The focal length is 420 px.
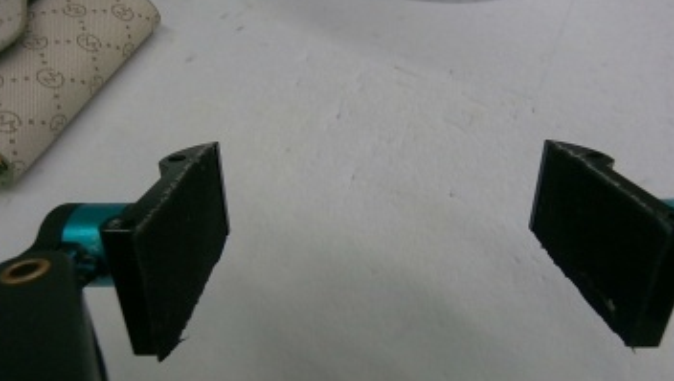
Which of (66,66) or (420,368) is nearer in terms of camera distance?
(420,368)

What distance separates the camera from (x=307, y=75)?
19.3 centimetres

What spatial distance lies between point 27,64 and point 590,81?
24.2 centimetres

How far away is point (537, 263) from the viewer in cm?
13.8

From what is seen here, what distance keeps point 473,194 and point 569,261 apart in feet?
0.211

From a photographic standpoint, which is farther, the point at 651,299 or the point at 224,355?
the point at 224,355

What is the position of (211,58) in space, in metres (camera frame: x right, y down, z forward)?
(-0.060, -0.063, 0.199)

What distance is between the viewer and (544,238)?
10.3 cm

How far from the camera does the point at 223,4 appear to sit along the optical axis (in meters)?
0.226

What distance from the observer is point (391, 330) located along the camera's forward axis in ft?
0.411

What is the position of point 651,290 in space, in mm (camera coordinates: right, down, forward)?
(55, 17, 71)

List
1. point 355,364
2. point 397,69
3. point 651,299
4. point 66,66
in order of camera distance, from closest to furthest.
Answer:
1. point 651,299
2. point 355,364
3. point 66,66
4. point 397,69

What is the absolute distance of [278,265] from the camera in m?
0.138

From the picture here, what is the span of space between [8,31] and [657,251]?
0.682 ft

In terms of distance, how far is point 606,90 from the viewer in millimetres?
192

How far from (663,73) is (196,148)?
0.736ft

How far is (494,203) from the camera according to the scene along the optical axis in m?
0.153

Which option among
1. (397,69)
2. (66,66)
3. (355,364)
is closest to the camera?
(355,364)

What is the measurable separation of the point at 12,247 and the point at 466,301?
0.150 meters

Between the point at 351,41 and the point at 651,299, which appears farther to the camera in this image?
the point at 351,41

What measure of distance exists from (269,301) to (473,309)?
64 mm

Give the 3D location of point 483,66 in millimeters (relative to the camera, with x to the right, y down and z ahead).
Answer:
(71, -61, 201)

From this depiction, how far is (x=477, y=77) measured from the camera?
0.196m
